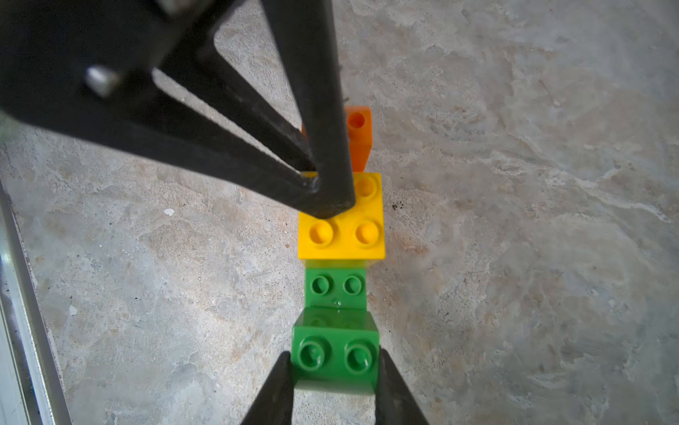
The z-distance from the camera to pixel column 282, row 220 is 23.3 cm.
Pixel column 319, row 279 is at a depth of 11.2 cm.
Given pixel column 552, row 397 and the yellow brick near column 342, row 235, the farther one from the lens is pixel column 552, row 397.
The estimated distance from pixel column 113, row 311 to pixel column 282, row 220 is 16.6 cm.
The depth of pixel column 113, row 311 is 21.2 cm.
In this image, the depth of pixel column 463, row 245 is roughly 23.1 cm.
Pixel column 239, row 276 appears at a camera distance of 22.0 cm.
